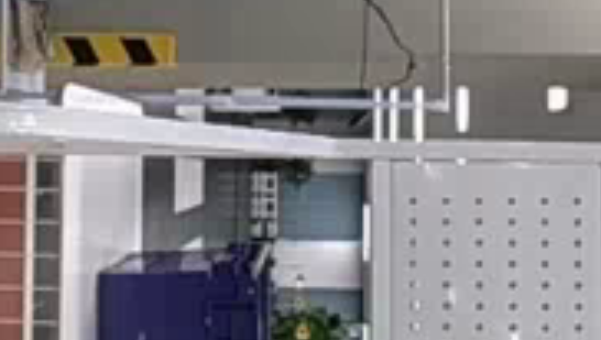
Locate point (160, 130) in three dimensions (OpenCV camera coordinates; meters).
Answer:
(-0.080, -0.022, 0.398)

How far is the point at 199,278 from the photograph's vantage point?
4.557ft

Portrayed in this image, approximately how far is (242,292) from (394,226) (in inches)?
33.76

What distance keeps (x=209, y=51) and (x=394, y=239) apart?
178.9cm

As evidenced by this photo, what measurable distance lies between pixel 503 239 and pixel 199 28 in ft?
5.994

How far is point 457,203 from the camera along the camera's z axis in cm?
56.4

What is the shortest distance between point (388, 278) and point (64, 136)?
302 millimetres

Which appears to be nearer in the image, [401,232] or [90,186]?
[401,232]

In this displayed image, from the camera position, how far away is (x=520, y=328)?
1.853ft

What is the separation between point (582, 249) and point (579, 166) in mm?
63

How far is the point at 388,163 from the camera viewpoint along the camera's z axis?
0.561 metres

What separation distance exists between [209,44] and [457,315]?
5.961 ft

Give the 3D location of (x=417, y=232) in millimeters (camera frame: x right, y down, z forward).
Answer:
(89, 48, 562)

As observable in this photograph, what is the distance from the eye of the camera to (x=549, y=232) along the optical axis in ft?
1.861

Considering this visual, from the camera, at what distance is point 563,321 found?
0.566 m

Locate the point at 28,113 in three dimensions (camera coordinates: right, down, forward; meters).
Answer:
(-0.128, -0.026, 0.326)

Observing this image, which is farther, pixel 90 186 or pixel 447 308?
pixel 90 186

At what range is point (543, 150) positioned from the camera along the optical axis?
566 mm

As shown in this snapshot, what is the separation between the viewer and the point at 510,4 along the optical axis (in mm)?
2228

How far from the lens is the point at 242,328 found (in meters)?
1.382
